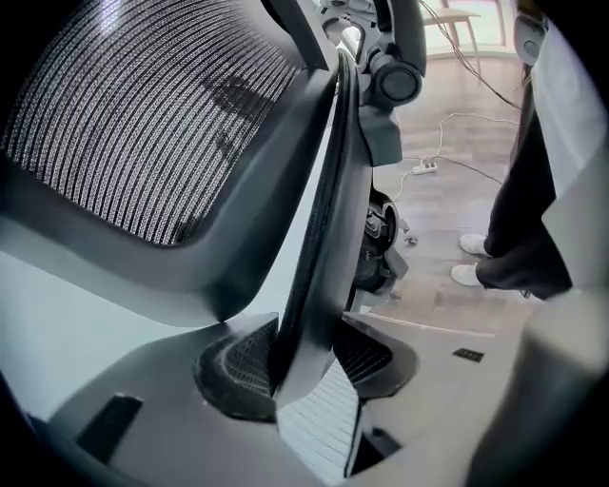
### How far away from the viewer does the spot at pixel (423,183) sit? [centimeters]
83.8cm.

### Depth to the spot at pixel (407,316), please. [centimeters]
75.7cm.

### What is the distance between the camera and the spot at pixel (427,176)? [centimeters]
82.2cm.

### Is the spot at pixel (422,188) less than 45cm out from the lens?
No.

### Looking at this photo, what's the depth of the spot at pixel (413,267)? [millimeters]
809mm.

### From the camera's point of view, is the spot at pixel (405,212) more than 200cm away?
No.

